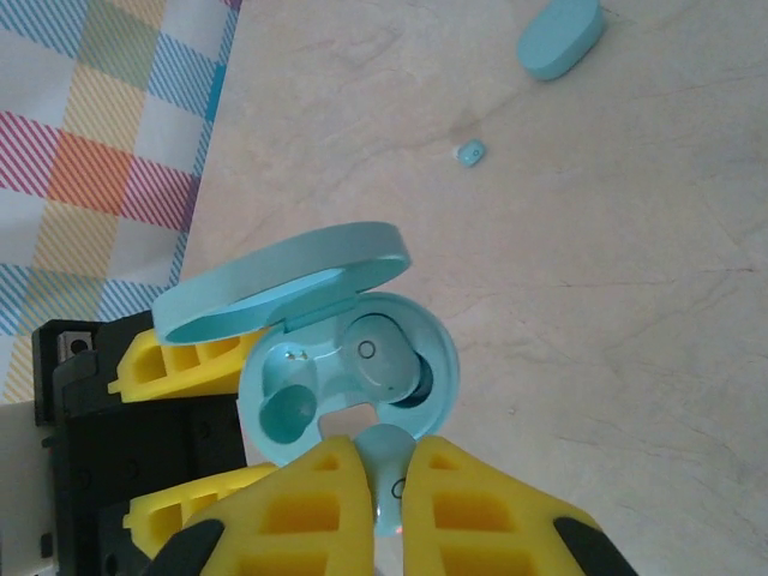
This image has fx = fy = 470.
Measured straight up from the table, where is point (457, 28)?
0.0 cm
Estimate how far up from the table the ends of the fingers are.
24.1 cm
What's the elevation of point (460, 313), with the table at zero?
0.0 cm
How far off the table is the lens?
31.7 cm
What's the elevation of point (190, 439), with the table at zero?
22.3 cm
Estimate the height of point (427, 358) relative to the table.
22.4 cm
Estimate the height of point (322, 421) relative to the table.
23.3 cm
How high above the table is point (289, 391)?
23.4 cm
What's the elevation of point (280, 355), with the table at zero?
23.8 cm
